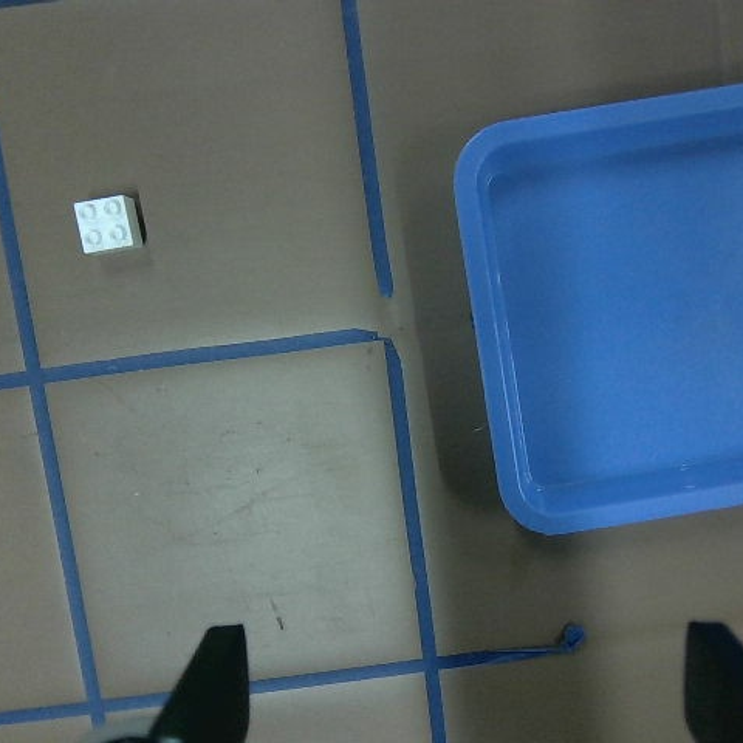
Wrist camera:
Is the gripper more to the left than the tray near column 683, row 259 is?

Yes

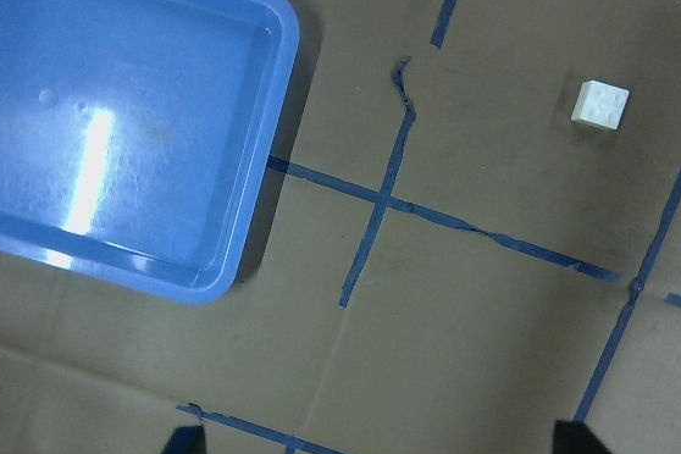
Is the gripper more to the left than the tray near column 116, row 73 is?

No

